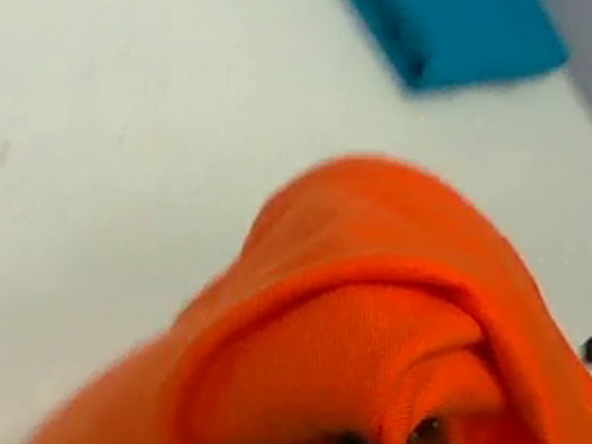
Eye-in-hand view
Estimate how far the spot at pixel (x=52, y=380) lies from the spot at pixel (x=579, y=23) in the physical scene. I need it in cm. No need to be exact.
about 63cm
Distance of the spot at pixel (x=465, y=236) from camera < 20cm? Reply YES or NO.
YES
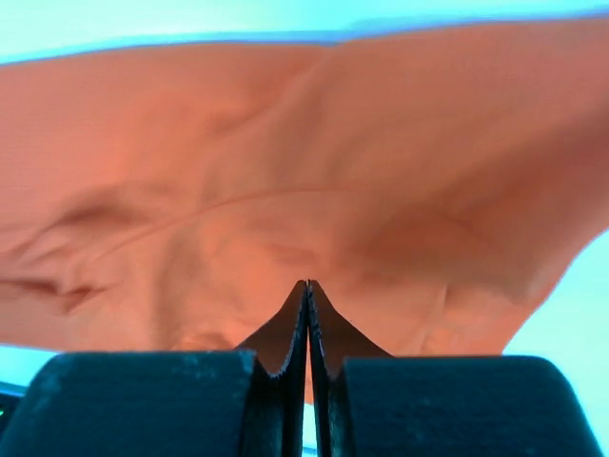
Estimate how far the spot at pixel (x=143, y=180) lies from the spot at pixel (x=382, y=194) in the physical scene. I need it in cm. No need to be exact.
about 11cm
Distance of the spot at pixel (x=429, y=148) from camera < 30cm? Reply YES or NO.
YES
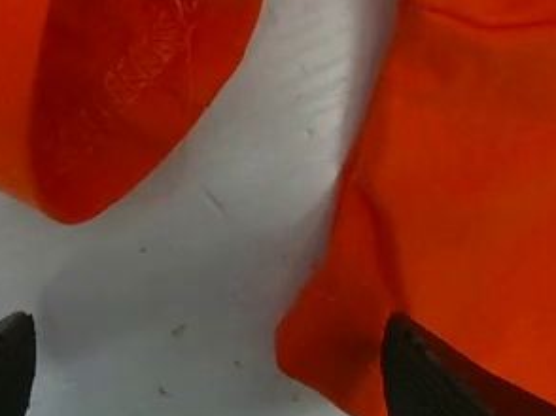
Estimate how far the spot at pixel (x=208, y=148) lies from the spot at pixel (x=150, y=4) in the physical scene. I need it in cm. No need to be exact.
about 3cm
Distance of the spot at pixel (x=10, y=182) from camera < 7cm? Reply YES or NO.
NO
